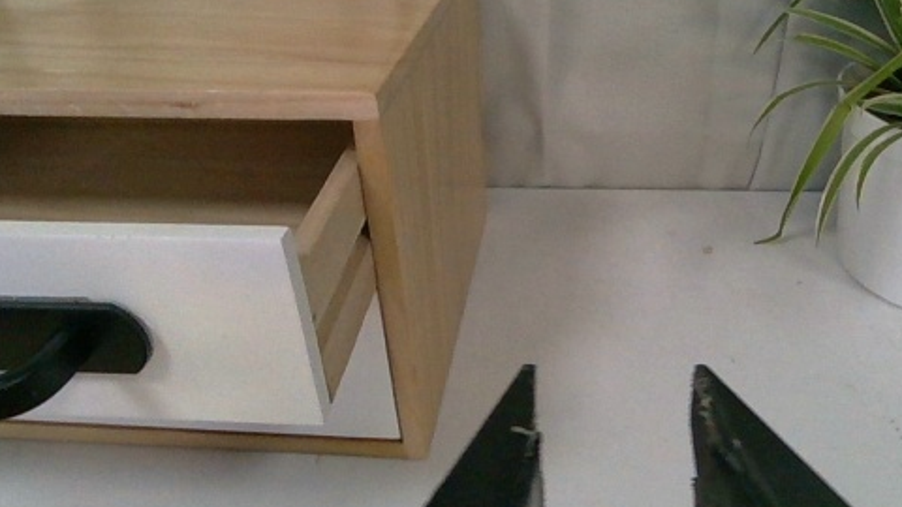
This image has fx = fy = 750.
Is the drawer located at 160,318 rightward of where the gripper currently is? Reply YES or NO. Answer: NO
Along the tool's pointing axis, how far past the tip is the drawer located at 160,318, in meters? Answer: Roughly 0.113 m ahead of the tips.
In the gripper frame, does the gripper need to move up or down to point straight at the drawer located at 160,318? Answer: It's down in the gripper's frame.
